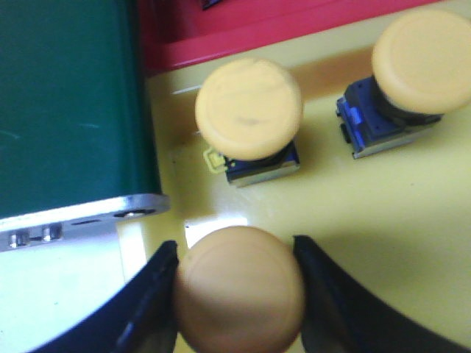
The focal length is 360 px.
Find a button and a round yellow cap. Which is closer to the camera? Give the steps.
Button: pixel (239, 288), depth ≈ 9.3 cm
Round yellow cap: pixel (249, 102), depth ≈ 12.6 cm
Depths: 9.3 < 12.6
Closer to the camera: button
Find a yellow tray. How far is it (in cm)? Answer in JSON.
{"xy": [388, 212], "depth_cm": 18.7}
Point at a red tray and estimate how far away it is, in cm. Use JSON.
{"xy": [213, 40], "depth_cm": 18.6}
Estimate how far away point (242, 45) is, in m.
0.184
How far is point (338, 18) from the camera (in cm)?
18.2
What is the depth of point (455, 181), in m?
0.187
